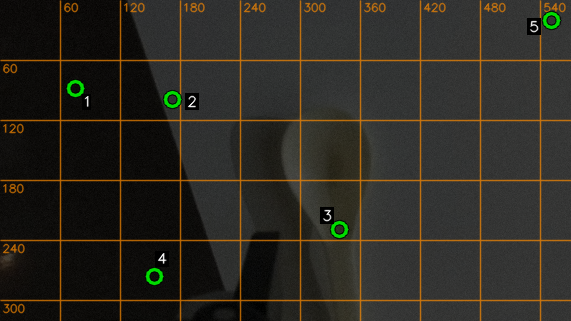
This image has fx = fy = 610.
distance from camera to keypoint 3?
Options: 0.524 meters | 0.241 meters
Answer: 0.241 meters
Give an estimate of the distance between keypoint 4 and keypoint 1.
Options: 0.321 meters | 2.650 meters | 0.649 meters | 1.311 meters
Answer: 0.321 meters
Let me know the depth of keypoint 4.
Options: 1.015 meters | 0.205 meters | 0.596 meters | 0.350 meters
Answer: 1.015 meters
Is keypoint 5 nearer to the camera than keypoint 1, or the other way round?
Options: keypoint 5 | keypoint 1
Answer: keypoint 5
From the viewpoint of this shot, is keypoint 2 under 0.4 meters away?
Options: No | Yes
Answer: Yes
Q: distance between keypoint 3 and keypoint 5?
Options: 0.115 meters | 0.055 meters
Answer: 0.115 meters
